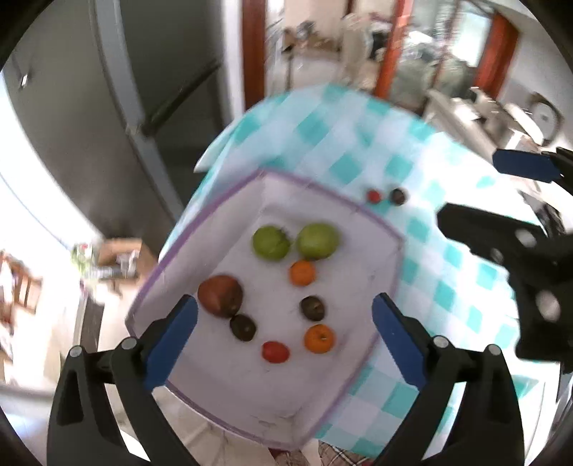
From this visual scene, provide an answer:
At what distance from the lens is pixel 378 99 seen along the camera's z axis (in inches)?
41.83

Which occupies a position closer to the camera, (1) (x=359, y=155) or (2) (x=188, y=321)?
(2) (x=188, y=321)

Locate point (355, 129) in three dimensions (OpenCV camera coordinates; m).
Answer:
(0.166, -0.254, 0.464)

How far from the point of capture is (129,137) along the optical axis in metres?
0.417

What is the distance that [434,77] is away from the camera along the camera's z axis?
85.4 centimetres

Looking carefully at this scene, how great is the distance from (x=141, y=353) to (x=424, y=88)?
5.345 ft

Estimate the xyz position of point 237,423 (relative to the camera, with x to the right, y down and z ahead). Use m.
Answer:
(-0.050, 0.195, 0.164)

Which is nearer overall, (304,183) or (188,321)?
(188,321)

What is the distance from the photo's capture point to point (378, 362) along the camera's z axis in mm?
293

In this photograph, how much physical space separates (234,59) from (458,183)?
1.097 meters

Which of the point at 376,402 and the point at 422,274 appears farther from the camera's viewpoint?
the point at 422,274

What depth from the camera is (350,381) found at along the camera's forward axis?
187mm

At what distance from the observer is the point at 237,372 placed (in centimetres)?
27.6

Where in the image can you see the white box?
(379,272)

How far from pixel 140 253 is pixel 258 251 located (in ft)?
2.756

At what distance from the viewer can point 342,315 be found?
1.083ft

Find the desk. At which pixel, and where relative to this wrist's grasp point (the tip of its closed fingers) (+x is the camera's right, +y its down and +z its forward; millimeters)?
(358, 144), offset (157, -232, 297)

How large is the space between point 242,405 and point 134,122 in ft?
1.981

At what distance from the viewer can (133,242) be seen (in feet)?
2.843
